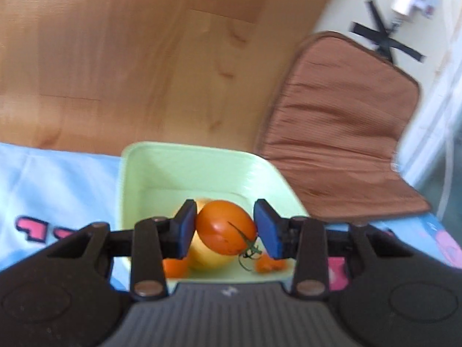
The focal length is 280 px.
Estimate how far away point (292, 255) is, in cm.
10.6
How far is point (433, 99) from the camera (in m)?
0.51
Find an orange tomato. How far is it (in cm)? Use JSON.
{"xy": [225, 227], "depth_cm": 13.6}
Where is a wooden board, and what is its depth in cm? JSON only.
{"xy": [112, 17], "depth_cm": 26.9}
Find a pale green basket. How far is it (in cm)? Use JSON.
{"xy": [186, 169], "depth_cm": 30.7}
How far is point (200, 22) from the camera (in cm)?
30.4
